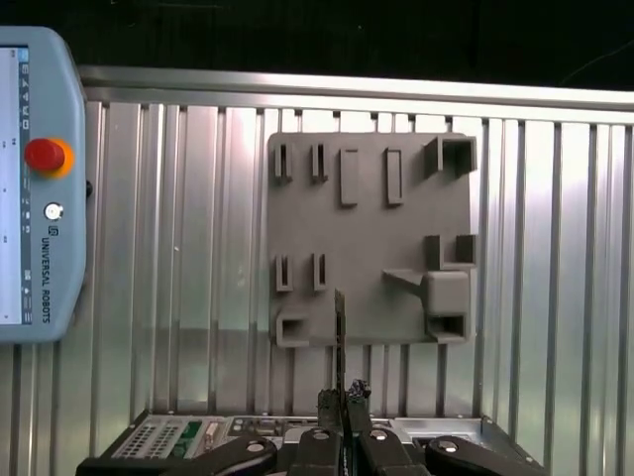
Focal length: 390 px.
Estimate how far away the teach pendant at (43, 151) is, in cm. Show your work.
Physical size: about 28.8 cm
Edges: (43, 28), (43, 341)
Size in pixels = 341 - 28 = 313 px
Depth = focal length * physical size / size in pixels = 390 * 28.8 / 313 = 35.9 cm
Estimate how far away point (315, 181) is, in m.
0.40
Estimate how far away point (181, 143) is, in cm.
40.0
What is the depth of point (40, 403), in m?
0.39
